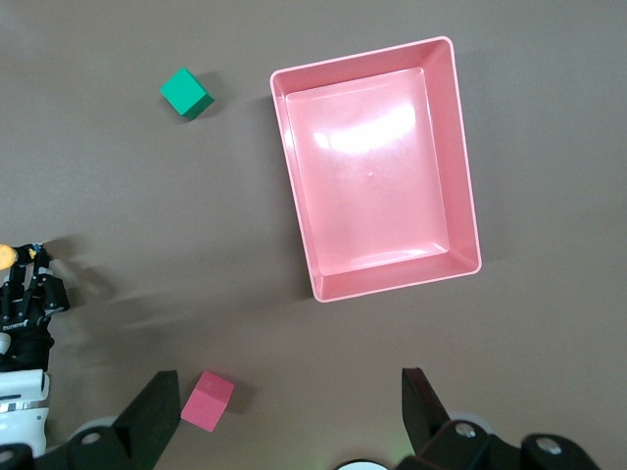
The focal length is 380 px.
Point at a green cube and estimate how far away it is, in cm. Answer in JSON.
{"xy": [181, 90], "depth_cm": 54.1}
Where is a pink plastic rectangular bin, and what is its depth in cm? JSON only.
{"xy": [370, 124], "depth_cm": 59.1}
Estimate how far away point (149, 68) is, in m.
0.581
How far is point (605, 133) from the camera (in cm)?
59.1
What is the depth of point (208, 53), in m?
0.576
